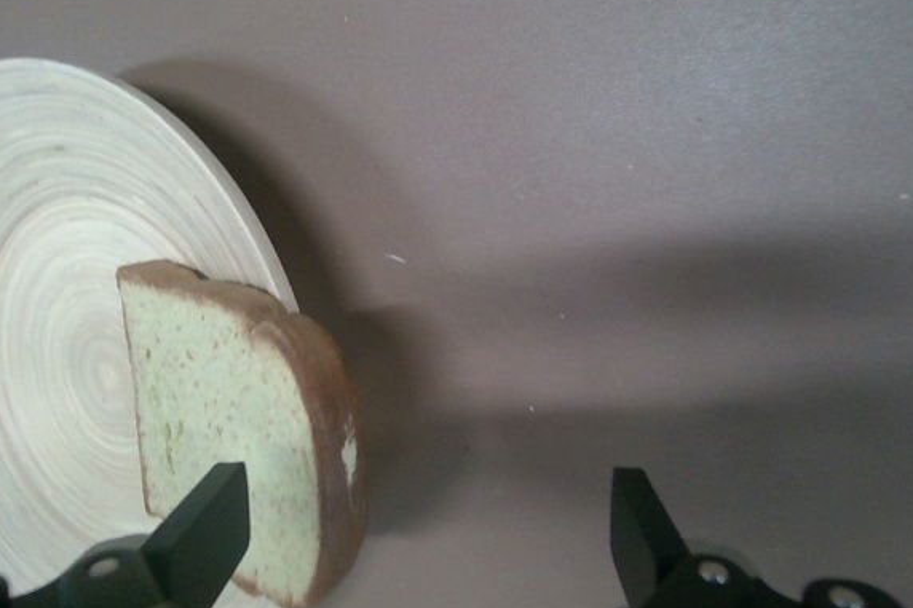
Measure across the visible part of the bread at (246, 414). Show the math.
Real size ≈ 11.4 cm
Opposite edges: (230, 283), (269, 598)
Size in the image = √((269 - 230)² + (598 - 283)²) = 317 px
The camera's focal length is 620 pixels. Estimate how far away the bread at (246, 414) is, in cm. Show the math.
Depth = focal length · real size / size in the image = 620 · 11.4 / 317 = 22.3 cm
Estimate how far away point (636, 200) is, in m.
0.21
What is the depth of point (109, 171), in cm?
27.7
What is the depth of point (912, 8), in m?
0.17
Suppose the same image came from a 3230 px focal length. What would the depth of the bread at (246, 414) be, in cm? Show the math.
Depth = focal length · real size / size in the image = 3230 · 11.4 / 317 = 116.2 cm
